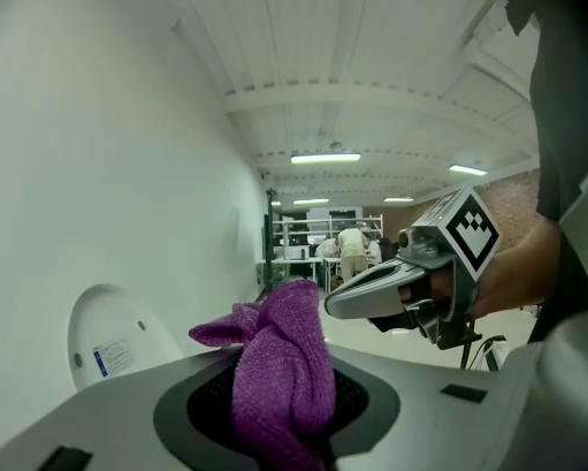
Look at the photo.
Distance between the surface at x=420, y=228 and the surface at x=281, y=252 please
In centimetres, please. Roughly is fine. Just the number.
284
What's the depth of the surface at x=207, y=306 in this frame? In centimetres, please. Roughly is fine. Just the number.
116
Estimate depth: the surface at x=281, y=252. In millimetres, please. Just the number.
2963
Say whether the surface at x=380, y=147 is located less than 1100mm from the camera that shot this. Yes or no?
No
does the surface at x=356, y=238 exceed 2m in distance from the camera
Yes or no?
Yes
